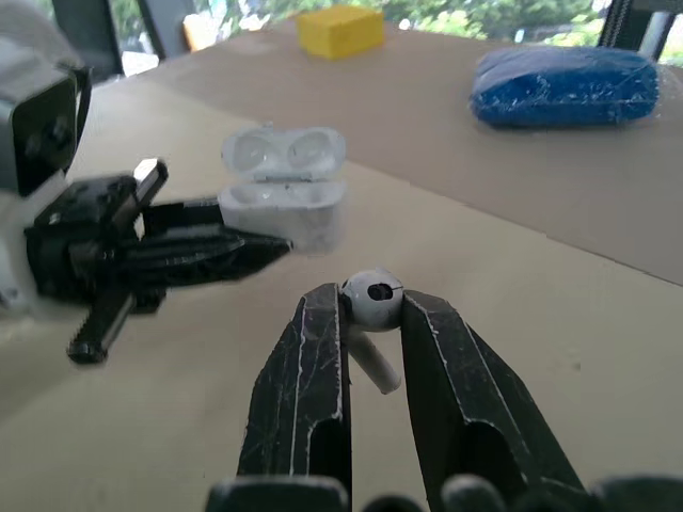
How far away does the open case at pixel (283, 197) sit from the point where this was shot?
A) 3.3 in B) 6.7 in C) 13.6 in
B

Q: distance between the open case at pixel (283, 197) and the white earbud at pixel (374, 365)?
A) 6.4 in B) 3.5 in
B

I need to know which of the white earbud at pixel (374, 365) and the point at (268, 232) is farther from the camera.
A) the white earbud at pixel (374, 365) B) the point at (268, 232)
B

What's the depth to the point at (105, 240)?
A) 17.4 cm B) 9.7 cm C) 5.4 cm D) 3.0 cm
A

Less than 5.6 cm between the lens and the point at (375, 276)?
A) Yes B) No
B

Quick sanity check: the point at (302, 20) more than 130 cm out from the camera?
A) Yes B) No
B

